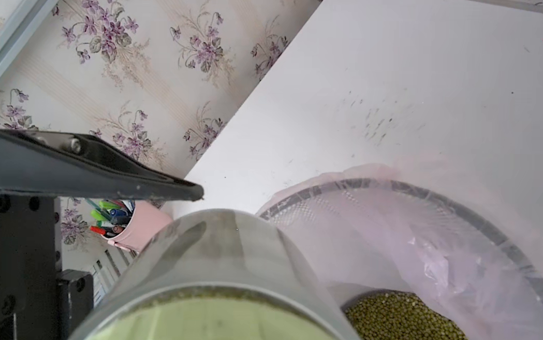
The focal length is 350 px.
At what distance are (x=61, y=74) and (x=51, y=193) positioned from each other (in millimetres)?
519

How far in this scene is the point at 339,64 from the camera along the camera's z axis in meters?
0.698

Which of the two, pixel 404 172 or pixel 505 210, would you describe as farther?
pixel 404 172

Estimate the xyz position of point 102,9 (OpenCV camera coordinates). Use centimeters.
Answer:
(-27.5, -24.1, 54.5)

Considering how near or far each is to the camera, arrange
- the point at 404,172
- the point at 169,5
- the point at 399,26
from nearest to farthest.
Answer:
1. the point at 404,172
2. the point at 169,5
3. the point at 399,26

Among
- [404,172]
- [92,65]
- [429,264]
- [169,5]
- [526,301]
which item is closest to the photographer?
[526,301]

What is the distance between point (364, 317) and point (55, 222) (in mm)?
418

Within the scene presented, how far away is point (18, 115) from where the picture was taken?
0.518 m

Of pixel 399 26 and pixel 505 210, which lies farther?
pixel 399 26

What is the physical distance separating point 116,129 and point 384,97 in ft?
1.602

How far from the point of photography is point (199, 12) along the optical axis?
66.7 centimetres

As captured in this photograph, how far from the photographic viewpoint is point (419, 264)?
0.300 meters

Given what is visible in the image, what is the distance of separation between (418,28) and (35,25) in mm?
614

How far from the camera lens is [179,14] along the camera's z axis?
25.24 inches

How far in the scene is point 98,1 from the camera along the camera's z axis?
21.09 inches

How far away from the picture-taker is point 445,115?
1.869 feet

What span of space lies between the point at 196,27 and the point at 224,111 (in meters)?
0.195

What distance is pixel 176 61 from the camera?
0.677 m

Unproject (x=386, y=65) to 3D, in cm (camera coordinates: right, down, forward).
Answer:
(19.1, -16.5, 65.3)

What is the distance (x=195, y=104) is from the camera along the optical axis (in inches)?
29.60

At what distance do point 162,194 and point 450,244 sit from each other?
0.704 feet

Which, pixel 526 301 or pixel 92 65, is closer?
pixel 526 301

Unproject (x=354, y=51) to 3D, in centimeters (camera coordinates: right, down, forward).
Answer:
(14.6, -20.2, 69.7)
